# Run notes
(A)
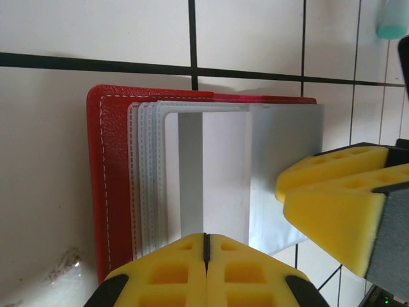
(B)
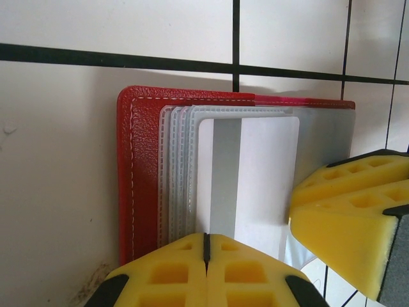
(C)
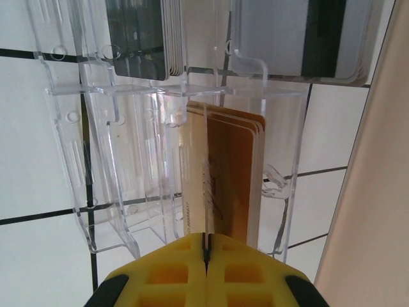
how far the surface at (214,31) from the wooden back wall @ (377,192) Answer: approx. 295 millimeters
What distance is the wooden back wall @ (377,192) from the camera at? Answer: approx. 324 millimeters
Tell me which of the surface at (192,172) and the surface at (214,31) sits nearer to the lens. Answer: the surface at (192,172)
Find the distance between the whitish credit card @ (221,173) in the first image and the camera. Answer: approx. 121 millimeters
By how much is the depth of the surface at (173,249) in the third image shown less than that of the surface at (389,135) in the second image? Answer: 161 millimeters
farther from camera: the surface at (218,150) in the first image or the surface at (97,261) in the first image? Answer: the surface at (218,150) in the first image
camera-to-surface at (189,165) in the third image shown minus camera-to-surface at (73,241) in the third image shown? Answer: approx. -44 millimeters
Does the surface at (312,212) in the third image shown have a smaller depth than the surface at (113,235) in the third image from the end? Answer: no
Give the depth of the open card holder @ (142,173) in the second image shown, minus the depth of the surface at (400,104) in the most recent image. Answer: -215 millimeters
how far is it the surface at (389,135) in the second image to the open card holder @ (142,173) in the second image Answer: approx. 253 millimeters
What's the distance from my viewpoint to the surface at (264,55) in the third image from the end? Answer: approx. 151 millimeters
